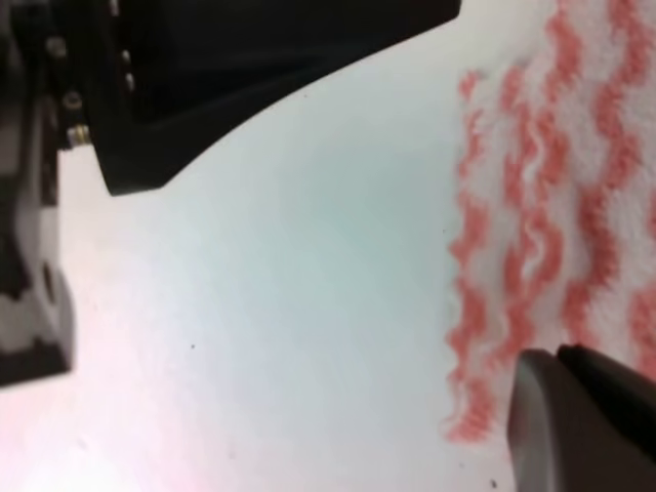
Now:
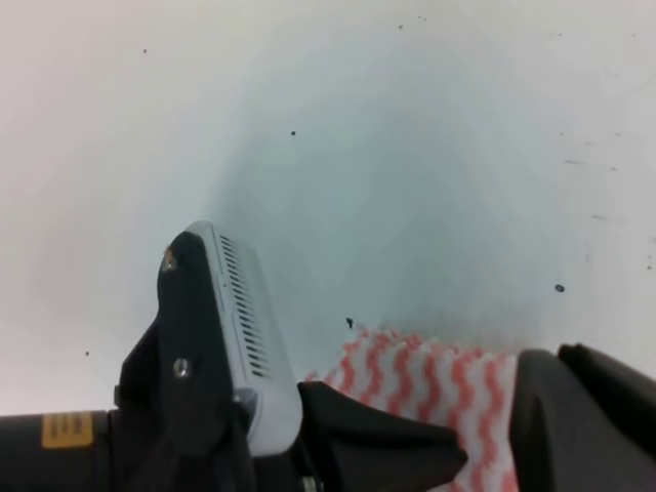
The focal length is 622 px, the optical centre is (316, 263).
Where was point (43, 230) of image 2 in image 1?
out of view
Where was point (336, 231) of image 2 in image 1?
out of view
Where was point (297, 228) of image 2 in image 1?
out of view
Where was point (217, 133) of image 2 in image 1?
out of view
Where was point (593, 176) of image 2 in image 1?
out of view
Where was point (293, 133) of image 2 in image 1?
out of view
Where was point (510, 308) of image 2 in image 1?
out of view
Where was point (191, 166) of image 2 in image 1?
out of view
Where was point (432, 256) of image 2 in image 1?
out of view
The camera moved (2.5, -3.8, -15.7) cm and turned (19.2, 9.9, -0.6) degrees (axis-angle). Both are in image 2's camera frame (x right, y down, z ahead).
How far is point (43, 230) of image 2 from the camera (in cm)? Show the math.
Match in image 1: out of view, so can't triangulate
Estimated depth ≈ 43.7 cm
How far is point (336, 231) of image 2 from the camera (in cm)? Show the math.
Match in image 1: out of view, so can't triangulate
Estimated depth ≈ 33.8 cm
